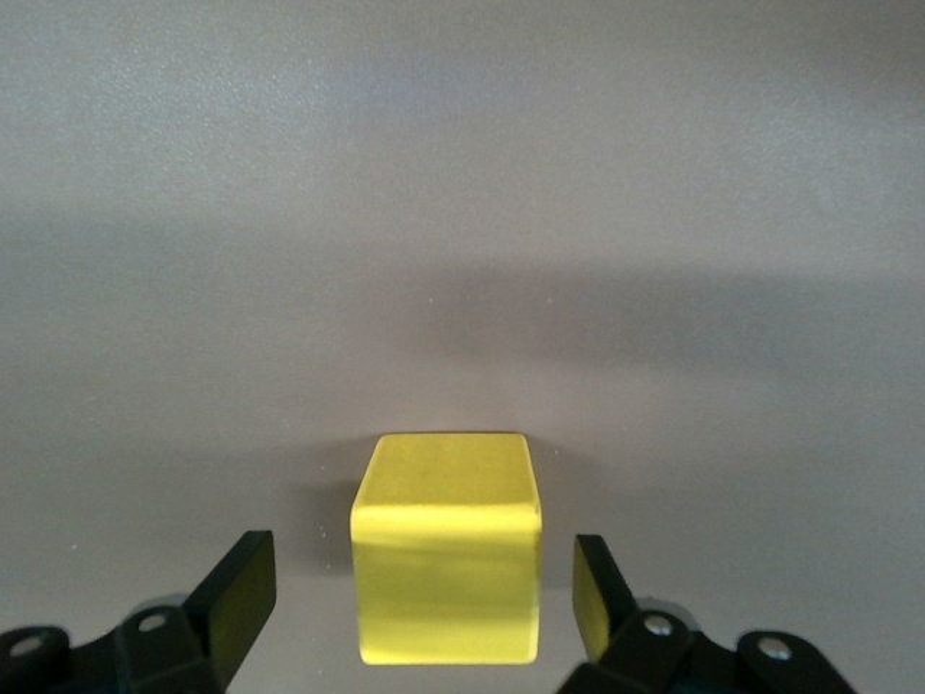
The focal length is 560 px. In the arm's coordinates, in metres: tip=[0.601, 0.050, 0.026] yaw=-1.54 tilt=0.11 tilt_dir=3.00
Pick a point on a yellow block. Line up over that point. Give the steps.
Yellow block: at (444, 516)
Going straight down, the gripper lands at: (429, 552)
Gap right in the image: about 0.006 m
Gap up in the image: about 0.020 m
Image right, in the arm's axes = (cos(yaw), sin(yaw)) = (cos(-1.54), sin(-1.54)) = (0.031, -1.000)
Image up, in the arm's axes = (-sin(yaw), cos(yaw)) = (1.000, 0.031)
Move = gap right * image right + gap up * image up = 0.006 * (0.031, -1.000) + 0.020 * (1.000, 0.031) = (0.020, -0.005) m
Target = tip + move = (0.601, 0.050) + (0.020, -0.005) = (0.621, 0.045) m
Length of the move = sqrt(0.020^2 + (-0.005)^2) = 0.021 m
Already lined up (within 0.02 m)? 0.021 >= 0.02, so no
